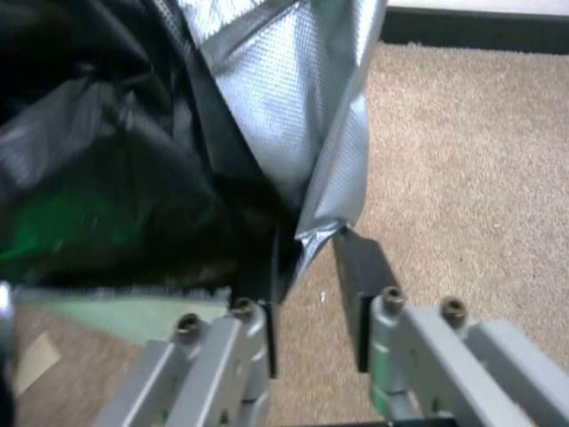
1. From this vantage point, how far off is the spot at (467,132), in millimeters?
Somewhere near 444 mm.
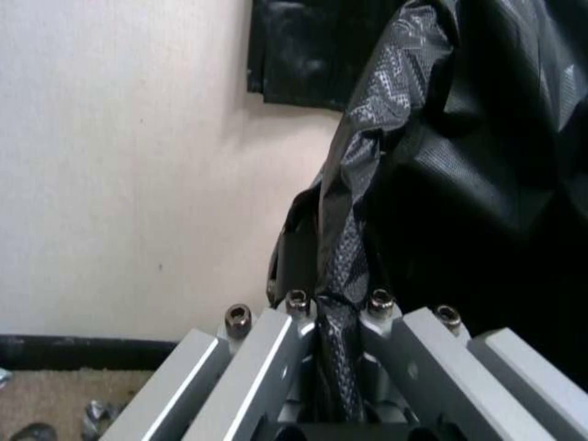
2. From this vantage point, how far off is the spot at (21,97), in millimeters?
Somewhere near 300 mm.
